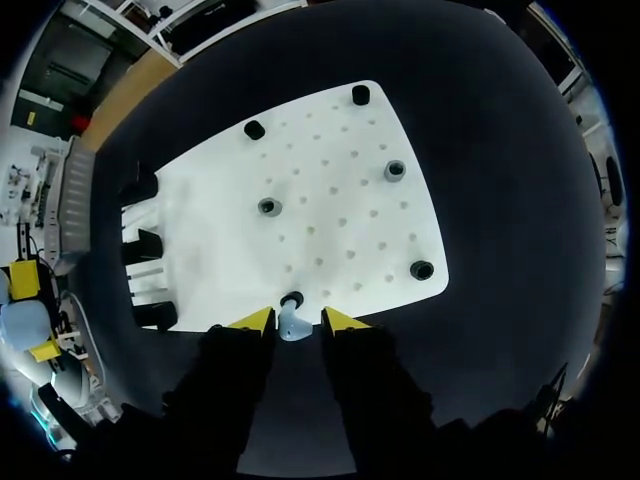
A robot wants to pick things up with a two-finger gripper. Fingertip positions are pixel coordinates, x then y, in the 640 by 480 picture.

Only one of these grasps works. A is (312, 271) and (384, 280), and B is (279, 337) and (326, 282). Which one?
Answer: B

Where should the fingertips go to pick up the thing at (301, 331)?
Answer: [[269, 302], [333, 320]]

